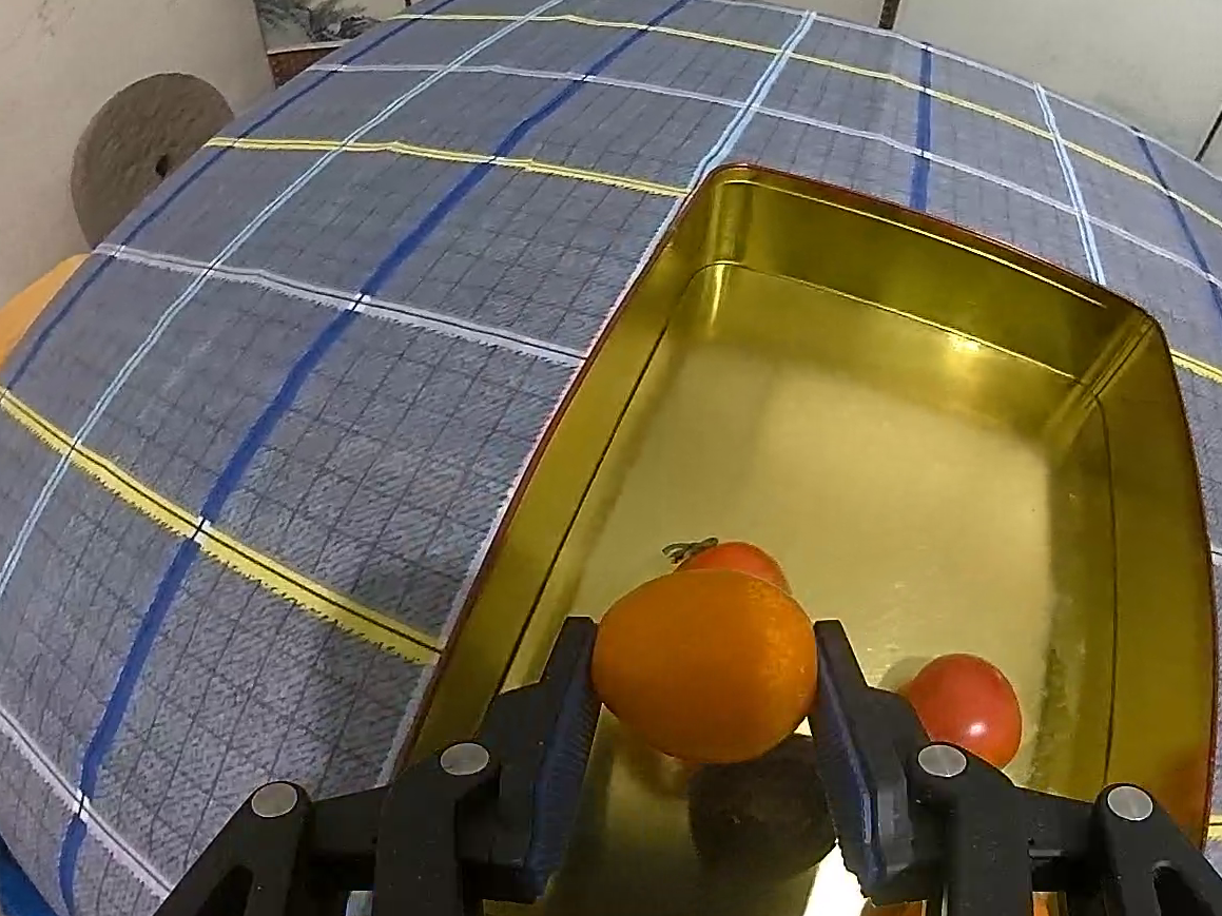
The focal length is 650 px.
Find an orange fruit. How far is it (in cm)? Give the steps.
Position in the image: (699, 659)
Edges: (592, 666), (815, 666)
Size in the image = 815 - 592 = 223 px
True size ≈ 3.6 cm
Depth = focal length × true size / size in the image = 650 × 3.6 / 223 = 10.5 cm
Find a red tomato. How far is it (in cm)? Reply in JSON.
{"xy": [963, 702], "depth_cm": 13.5}
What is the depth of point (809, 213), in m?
0.21
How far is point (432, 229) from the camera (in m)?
0.25
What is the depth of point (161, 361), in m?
0.20
